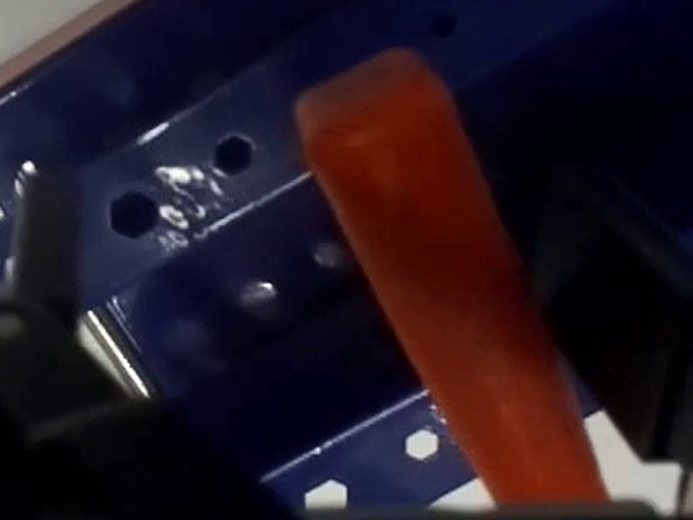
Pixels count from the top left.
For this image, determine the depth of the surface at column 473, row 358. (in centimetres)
approximately 17.6 cm
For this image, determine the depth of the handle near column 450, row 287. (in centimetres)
approximately 17.0 cm
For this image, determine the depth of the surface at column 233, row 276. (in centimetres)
approximately 28.3 cm
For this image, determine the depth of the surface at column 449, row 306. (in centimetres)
approximately 17.1 cm
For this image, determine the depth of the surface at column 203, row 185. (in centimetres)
approximately 23.6 cm
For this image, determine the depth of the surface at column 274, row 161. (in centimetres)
approximately 23.5 cm
